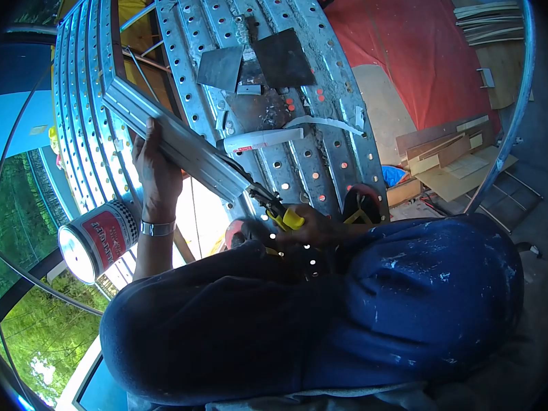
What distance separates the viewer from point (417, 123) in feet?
8.533

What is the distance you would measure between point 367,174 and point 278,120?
230 mm

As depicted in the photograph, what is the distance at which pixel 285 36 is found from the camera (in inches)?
13.67

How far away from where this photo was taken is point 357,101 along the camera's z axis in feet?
1.281

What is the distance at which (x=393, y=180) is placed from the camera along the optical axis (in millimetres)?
2965

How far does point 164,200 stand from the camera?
0.852ft

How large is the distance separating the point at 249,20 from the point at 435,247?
0.540 metres

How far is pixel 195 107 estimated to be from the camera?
41.4 centimetres

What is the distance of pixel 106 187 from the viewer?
0.490 metres

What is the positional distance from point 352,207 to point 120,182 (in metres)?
0.628

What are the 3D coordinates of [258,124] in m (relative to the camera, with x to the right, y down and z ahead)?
(-0.032, -0.169, 0.419)

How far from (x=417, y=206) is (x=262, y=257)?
11.822ft

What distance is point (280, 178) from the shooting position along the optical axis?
45.4 centimetres

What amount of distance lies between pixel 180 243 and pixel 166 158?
1.194ft

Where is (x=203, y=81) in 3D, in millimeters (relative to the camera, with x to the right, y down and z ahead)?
(-160, -279, 394)

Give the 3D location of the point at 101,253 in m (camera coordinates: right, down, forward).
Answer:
(-0.407, 0.114, 0.362)

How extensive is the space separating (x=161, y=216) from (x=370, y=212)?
0.413 metres

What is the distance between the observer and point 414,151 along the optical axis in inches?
107.45
